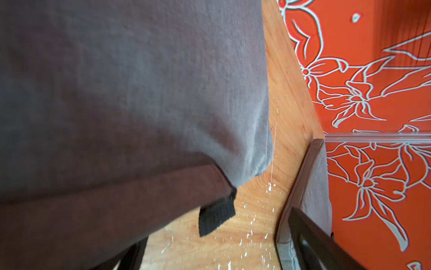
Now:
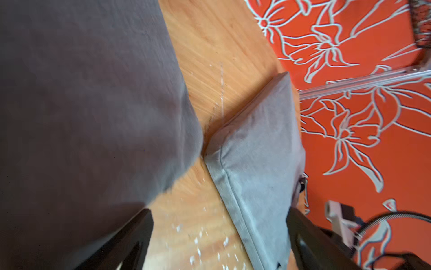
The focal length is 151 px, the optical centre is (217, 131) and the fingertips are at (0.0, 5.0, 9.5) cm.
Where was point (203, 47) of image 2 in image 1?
[271, 84]
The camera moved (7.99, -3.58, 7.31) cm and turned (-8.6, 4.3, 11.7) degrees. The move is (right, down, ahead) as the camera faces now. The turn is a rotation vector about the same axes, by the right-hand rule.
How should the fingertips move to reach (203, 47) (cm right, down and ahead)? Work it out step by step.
In image 1: (271, 84)
Lens distortion: small
Without the rotation = (271, 84) rotated by (8.6, -4.3, -11.7) degrees = (248, 50)
Parallax in x = 248 − 203 = 45 px
Pixels from centre = 248 − 217 = 31 px
Depth = (focal length × move right − pixels from centre × move ahead) / parallax = (151 × 7.99 − 31 × 7.31) / 45 = (1206.49 − 226.61) / 45 = 979.88 / 45 = 21.8 cm
Right of the camera ≈ -2.0 cm
Down from the camera ≈ -11.4 cm
From the fingertips = (right, down, depth) − fingertips = (-2.0, -11.4, 21.8) − (0.0, 5.0, 9.5) = (-2.0, -16.4, 12.3) cm
Would the fingertips close on that exact spot? no
